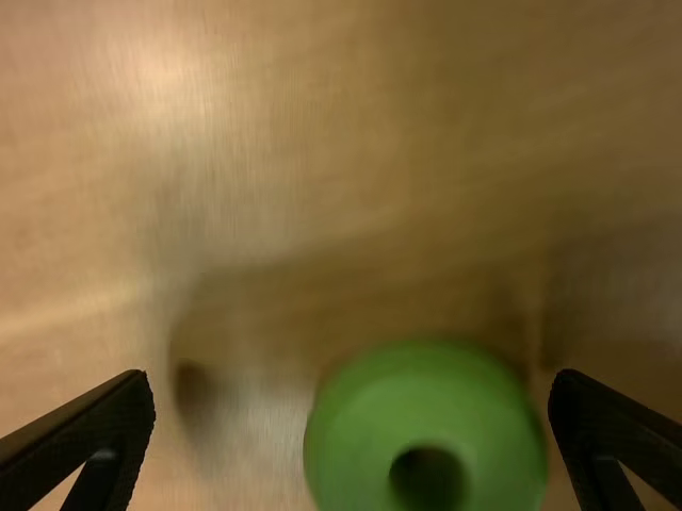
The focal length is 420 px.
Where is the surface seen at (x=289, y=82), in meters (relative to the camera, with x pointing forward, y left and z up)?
(0.087, 0.012, 0.036)

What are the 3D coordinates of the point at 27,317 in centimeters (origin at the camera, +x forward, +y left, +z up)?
(10.0, 7.7, -1.6)

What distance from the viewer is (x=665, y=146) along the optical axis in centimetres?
8.8

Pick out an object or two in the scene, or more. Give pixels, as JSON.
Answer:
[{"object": "light green ring", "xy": [426, 389]}]

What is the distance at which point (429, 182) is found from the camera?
9.1 cm

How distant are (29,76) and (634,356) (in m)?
0.150

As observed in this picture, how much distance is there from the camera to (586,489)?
7.0 centimetres

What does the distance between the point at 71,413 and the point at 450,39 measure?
9.8 cm

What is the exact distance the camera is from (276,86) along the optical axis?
8.8 cm

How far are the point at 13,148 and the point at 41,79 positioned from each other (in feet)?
0.055

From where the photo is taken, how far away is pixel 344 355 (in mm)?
99

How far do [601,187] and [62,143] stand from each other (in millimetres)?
119

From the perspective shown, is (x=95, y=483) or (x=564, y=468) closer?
(x=95, y=483)

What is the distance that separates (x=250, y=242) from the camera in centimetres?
9.4

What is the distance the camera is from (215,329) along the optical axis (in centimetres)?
9.9

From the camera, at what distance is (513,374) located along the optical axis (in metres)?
0.098

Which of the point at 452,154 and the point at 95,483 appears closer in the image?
the point at 95,483

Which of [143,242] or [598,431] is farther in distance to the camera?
[143,242]
